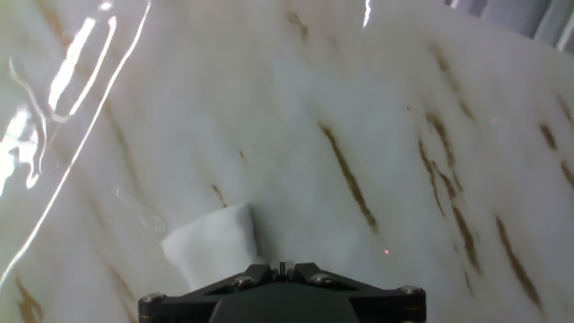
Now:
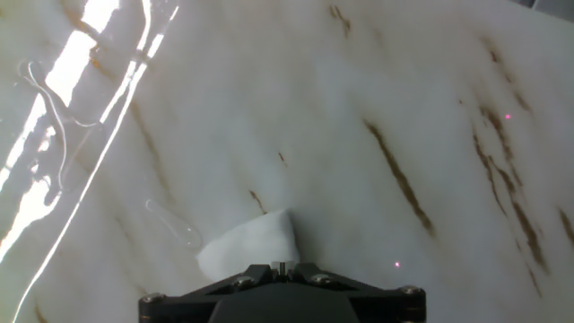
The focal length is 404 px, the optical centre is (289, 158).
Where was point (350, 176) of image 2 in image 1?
[303, 175]
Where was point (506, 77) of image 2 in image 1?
[453, 86]
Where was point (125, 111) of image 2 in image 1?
[100, 108]
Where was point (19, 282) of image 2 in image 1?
[5, 259]
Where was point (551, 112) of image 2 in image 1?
[494, 121]
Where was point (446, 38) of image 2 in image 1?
[398, 46]
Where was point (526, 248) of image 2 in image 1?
[461, 247]
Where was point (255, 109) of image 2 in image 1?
[218, 108]
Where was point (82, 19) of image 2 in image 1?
[59, 19]
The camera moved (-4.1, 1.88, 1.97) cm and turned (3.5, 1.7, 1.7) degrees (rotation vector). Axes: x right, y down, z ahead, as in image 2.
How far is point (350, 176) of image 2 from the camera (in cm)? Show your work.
In image 1: (303, 175)
Lens distortion: small
Corrected for the turn = (303, 175) rotated by (-3.5, -1.7, -1.7) degrees = (292, 200)
Parallax in x = 292 − 350 = -58 px
Pixels from centre = 292 − 289 = 3 px
Depth = (focal length × move right − pixels from centre × move ahead) ÷ parallax = (404 × (-4.1) − 3 × 1.97) ÷ (-58) = (-1656.4 − 5.91) ÷ (-58) = -1662.31 ÷ (-58) = 28.7 cm
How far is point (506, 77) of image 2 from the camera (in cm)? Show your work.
In image 1: (453, 86)
Lens distortion: small
Corrected for the turn = (453, 86) rotated by (-3.5, -1.7, -1.7) degrees = (436, 107)
Parallax in x = 436 − 506 = -70 px
Pixels from centre = 436 − 289 = 147 px
Depth = (focal length × move right − pixels from centre × move ahead) ÷ parallax = (404 × (-4.1) − 147 × 1.97) ÷ (-70) = (-1656.4 − 289.59) ÷ (-70) = -1945.99 ÷ (-70) = 27.8 cm
